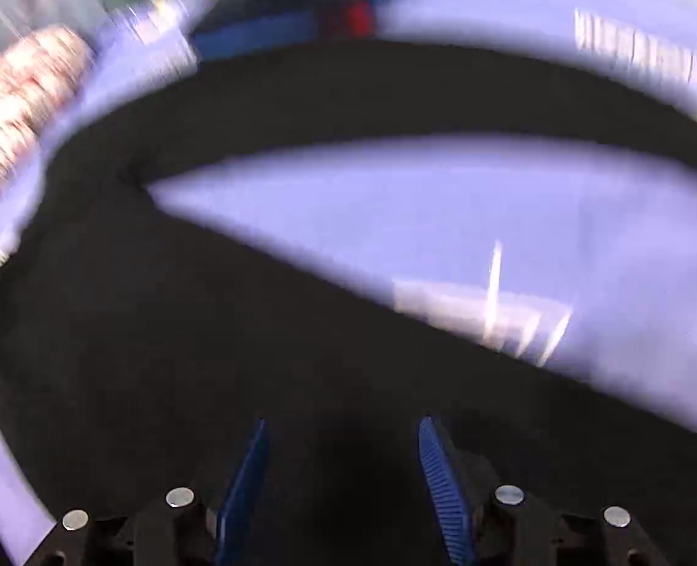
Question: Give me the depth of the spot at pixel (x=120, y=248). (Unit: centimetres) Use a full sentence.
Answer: Looking through the camera, the spot at pixel (x=120, y=248) is about 25.4 centimetres away.

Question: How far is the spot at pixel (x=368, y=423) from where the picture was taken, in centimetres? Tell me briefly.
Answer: The depth of the spot at pixel (x=368, y=423) is 15.4 centimetres.

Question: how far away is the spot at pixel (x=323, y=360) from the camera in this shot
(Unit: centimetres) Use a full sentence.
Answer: From the viewpoint of this photo, the spot at pixel (x=323, y=360) is 17.5 centimetres away.

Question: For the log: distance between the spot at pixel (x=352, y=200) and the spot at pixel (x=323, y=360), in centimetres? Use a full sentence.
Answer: The real-world distance between the spot at pixel (x=352, y=200) and the spot at pixel (x=323, y=360) is approximately 10.4 centimetres.

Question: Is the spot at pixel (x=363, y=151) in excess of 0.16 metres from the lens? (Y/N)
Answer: Y

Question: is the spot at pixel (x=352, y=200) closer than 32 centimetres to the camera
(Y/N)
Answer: Y

